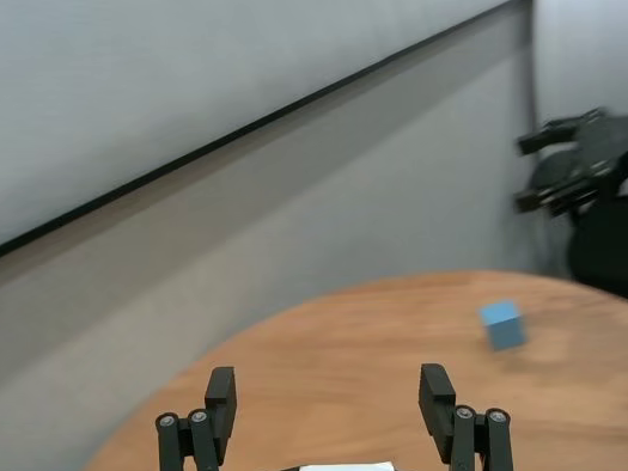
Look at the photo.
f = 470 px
lens-to-point at 518,175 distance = 131.1 centimeters
the point at 432,115 depth (from camera) = 102.3 centimeters
the blue block @ 502,325 vs the point at 598,38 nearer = the blue block @ 502,325
the point at 274,120 / the blue block @ 502,325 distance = 43.5 centimeters
the point at 430,148 distance from lens = 101.5 centimeters
